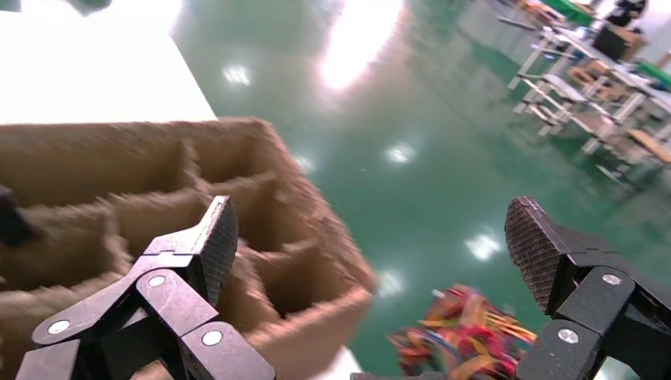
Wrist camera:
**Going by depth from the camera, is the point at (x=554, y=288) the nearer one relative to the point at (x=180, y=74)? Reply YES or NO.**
YES

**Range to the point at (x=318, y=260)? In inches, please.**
approximately 17.3 inches

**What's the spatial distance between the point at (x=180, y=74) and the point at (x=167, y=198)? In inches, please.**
approximately 25.9 inches

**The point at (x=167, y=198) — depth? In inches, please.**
approximately 16.0 inches

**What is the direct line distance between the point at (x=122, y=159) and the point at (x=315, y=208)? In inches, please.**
approximately 8.2 inches

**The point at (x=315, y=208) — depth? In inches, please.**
approximately 17.5 inches

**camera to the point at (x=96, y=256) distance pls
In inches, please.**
approximately 15.4 inches

